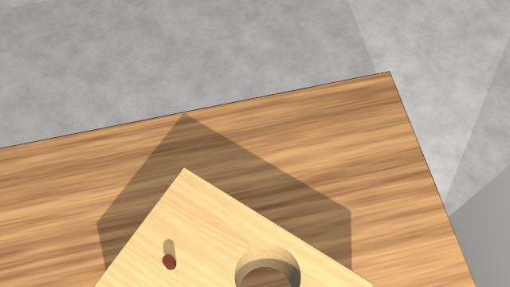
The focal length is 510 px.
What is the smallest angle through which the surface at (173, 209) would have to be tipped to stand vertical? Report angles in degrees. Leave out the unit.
90

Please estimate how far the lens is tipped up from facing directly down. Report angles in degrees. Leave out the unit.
25

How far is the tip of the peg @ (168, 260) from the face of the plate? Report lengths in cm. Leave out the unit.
1.1

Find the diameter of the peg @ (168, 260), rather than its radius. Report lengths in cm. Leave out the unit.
0.7

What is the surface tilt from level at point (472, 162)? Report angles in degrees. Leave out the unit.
0

